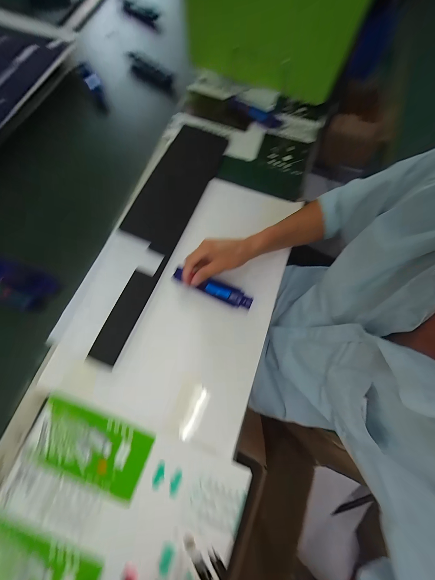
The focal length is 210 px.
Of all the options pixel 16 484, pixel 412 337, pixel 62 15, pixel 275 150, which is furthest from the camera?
pixel 62 15

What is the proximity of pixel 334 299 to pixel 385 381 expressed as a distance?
153mm

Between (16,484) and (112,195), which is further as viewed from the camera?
(112,195)

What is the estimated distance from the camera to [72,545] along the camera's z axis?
12.78 inches

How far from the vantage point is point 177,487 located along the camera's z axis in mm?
340

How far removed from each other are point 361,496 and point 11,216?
1308mm

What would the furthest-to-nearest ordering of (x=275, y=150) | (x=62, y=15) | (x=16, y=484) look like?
(x=62, y=15) → (x=275, y=150) → (x=16, y=484)

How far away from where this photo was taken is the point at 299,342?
0.446 m

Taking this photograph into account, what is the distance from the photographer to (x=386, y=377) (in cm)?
24.6

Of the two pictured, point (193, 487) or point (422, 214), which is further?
point (193, 487)

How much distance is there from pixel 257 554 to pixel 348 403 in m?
0.656

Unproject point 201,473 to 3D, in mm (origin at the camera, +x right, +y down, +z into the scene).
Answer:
(-27, 301, 346)

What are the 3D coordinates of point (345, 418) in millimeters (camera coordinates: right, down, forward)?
(189, 189, 312)

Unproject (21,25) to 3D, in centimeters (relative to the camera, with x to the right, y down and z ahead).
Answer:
(-70.0, -94.7, 75.5)

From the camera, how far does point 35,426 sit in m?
0.364

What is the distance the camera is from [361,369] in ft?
0.952

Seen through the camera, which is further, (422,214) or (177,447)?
(177,447)

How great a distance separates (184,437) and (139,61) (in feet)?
3.265

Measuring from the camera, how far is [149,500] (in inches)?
13.32

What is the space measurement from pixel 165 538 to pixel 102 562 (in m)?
0.097

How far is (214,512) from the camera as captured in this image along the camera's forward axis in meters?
0.333

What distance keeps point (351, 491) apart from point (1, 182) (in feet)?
4.262

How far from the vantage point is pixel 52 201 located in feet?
1.894
